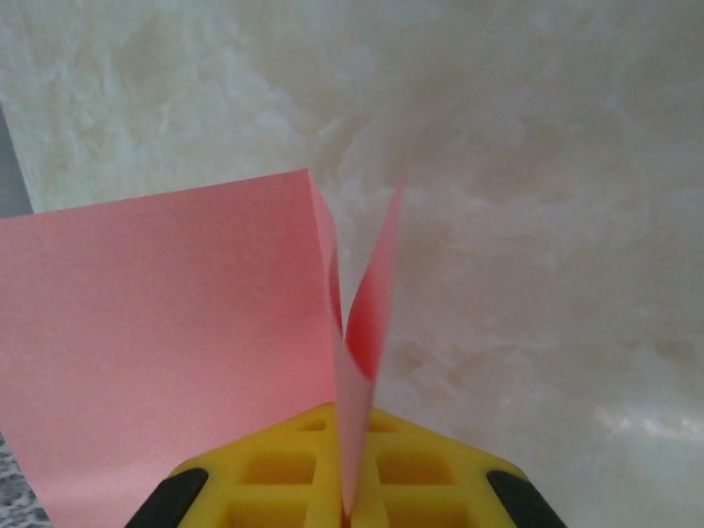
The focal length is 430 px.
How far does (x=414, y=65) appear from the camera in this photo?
16.0 centimetres

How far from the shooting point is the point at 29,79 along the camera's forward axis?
334 mm

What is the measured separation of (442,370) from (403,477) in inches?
4.66

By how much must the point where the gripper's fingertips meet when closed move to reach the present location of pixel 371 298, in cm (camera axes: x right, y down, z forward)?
(1.1, -2.1, 9.6)

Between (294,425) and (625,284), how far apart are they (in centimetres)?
11.8

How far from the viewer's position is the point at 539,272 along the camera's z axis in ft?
0.50

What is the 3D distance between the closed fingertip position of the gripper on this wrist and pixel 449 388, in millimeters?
104

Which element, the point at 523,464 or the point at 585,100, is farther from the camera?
the point at 523,464

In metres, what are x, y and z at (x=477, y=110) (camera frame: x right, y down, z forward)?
(0.047, -0.055, 0.151)

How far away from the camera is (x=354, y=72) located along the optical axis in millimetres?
174

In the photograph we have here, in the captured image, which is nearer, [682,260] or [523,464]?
[682,260]

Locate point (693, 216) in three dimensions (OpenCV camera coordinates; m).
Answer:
(0.101, -0.015, 0.124)

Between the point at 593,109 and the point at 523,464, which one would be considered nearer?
the point at 593,109

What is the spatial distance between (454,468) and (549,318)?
10.7 cm

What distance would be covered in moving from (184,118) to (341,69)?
4.28 inches

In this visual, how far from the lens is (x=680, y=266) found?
12.9 cm

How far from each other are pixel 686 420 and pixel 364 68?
16.8 cm

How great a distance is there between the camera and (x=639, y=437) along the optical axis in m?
0.15

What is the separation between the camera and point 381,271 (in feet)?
0.61

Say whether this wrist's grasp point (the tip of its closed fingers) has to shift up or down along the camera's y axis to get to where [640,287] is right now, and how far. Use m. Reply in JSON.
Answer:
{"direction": "up", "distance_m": 0.028}

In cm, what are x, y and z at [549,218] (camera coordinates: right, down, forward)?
(7.0, -1.7, 14.6)

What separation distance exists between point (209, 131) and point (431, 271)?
0.466 feet

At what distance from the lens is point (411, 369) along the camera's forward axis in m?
0.20

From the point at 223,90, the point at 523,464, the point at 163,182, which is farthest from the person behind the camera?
the point at 163,182

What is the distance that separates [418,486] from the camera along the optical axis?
59 mm

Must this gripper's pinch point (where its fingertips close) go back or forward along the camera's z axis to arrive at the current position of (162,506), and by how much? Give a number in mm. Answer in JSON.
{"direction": "back", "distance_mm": 39}

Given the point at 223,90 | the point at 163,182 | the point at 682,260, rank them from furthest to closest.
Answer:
1. the point at 163,182
2. the point at 223,90
3. the point at 682,260
